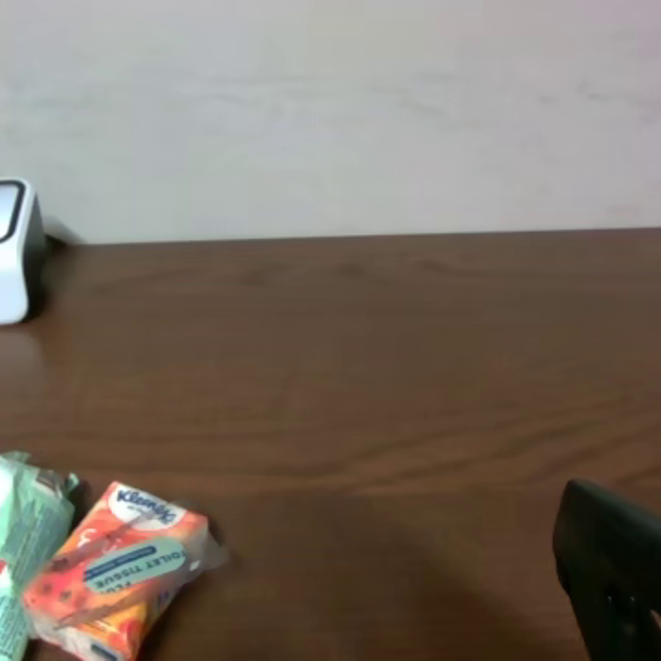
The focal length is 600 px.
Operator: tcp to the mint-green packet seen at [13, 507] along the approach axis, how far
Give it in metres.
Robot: 0.138 metres
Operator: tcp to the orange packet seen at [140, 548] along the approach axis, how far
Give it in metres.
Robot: 0.116 metres
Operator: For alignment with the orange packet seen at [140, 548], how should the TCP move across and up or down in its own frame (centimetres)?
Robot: Left: 4.3 centimetres / down: 11.6 centimetres
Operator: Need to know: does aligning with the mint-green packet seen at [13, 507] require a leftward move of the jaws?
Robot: Yes
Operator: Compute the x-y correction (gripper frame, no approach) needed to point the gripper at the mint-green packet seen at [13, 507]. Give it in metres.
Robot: Left: 0.104 metres / down: 0.114 metres
